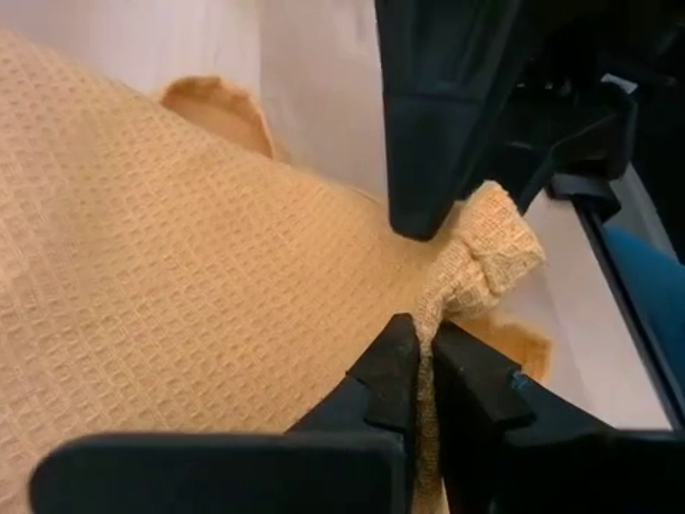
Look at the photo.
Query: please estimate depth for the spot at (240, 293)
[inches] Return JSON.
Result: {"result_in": 5.5}
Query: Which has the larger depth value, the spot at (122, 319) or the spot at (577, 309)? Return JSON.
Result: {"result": "spot at (577, 309)"}
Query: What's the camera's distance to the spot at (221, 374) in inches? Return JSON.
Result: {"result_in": 5.0}
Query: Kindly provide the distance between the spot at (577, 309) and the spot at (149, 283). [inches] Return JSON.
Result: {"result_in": 7.6}
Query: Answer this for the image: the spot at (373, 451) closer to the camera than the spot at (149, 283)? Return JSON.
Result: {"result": true}
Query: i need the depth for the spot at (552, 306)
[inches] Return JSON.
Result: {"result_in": 8.5}
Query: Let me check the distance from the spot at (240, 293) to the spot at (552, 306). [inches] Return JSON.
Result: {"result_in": 6.0}
